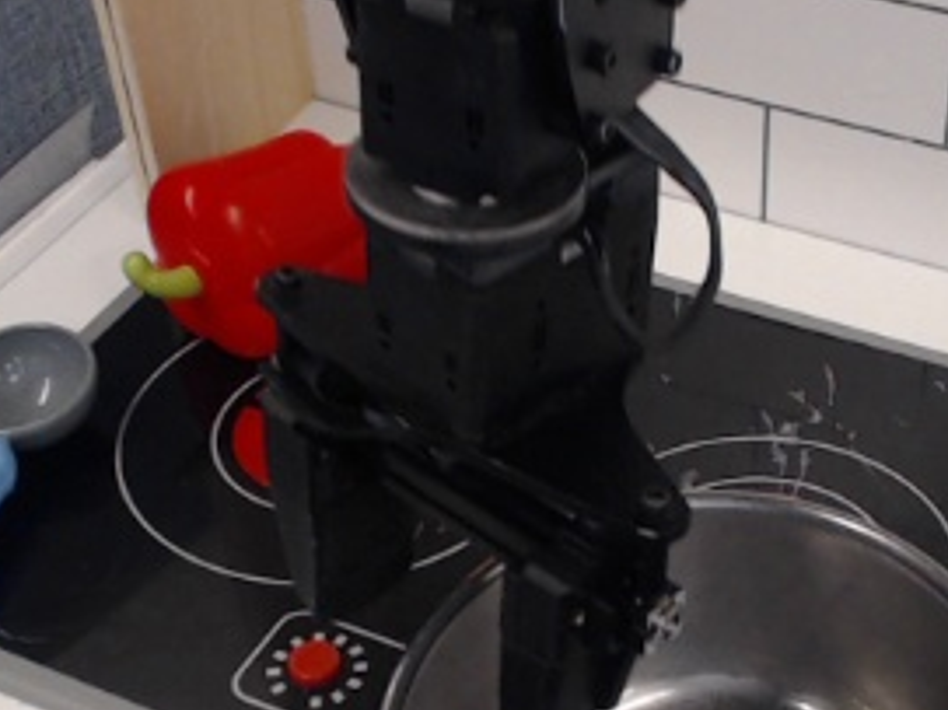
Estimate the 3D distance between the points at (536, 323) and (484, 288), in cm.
1.8
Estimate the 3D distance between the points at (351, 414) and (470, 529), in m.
0.034
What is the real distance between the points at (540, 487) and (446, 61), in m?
0.074
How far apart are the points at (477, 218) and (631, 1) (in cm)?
4.1
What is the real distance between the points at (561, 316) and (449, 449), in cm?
3.0
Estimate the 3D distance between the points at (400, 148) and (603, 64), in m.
0.035
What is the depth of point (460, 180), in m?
0.334
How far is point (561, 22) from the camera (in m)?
0.312
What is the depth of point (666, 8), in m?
0.343
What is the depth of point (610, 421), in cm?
37.1
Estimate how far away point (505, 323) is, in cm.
35.3
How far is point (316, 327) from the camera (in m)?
0.387
